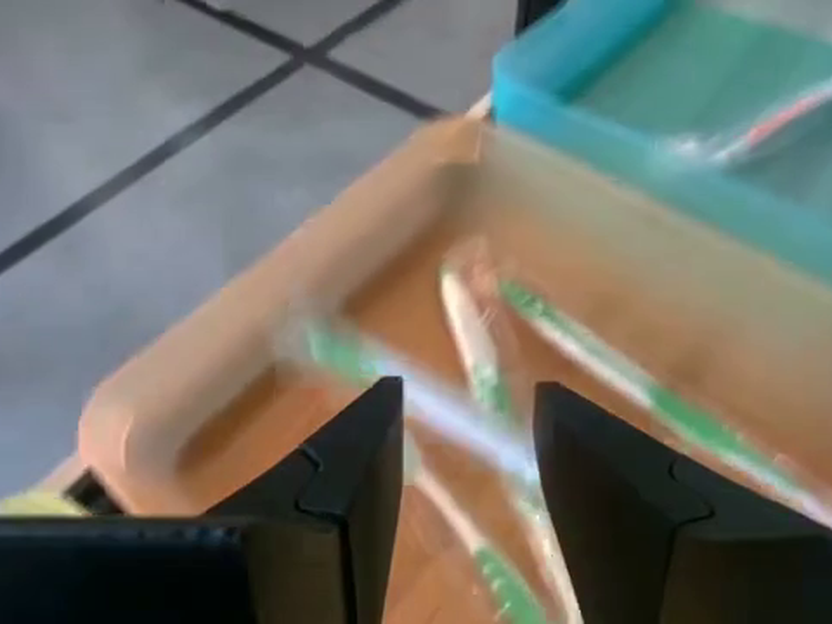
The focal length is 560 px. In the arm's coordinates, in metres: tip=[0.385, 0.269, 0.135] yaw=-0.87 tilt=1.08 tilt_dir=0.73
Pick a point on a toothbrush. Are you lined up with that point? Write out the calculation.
Toothbrush: at (501, 583)
Going straight down, the gripper lands at: (465, 579)
Gap right in the image ≈ 0.012 m
Gap up in the image ≈ -0.002 m
Image right, in the arm's axes = (cos(yaw), sin(yaw)) = (cos(-0.87), sin(-0.87)) = (0.645, -0.764)
Image up, in the arm's axes = (-sin(yaw), cos(yaw)) = (0.764, 0.645)
Move = gap right × image right + gap up × image up = 0.012 × (0.645, -0.764) + (-0.002) × (0.764, 0.645) = (0.006, -0.010) m
Target = tip + move = (0.385, 0.269) + (0.006, -0.010) = (0.391, 0.259) m
Length of the move = √(0.006² + (-0.010)²) = 0.012 m
Lined up (within 0.02 m)? 0.012 < 0.02, so yes
